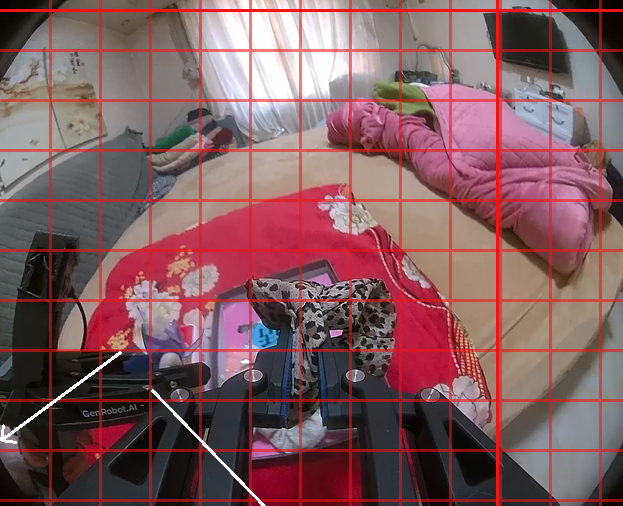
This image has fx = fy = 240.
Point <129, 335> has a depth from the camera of 45.0 cm.
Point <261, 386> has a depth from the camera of 7.5 cm.
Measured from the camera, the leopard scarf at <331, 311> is 12.9 cm away.
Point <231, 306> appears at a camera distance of 44.0 cm.
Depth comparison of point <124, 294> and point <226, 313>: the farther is point <124, 294>.
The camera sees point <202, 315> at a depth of 45.0 cm.
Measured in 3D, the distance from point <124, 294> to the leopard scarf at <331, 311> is 74.5 cm.
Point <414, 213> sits 54.7 cm from the camera.
